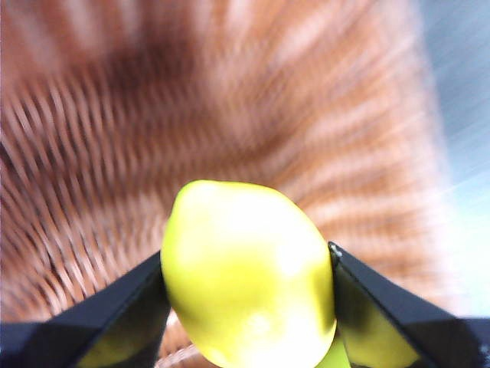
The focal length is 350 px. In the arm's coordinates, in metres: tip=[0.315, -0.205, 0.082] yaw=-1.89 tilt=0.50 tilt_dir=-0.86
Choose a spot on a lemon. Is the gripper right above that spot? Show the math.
Lemon: at (249, 271)
Where the gripper would land: (250, 254)
Error right in the image ~ -0.011 m
Error up in the image ~ 0.001 m
Image right, in the arm's axes = (cos(yaw), sin(yaw)) = (cos(-1.89), sin(-1.89)) = (-0.314, -0.949)
Image up, in the arm's axes = (-sin(yaw), cos(yaw)) = (0.949, -0.314)
Move = error right * image right + error up * image up = -0.011 * (-0.314, -0.949) + 0.001 * (0.949, -0.314) = (0.004, 0.010) m
Target = tip + move = (0.315, -0.205) + (0.004, 0.010) = (0.319, -0.195) m
Distance to move = sqrt(0.004**2 + 0.010**2) = 0.011 m
Lined up (within 0.02 m)? 0.011 < 0.02, so yes
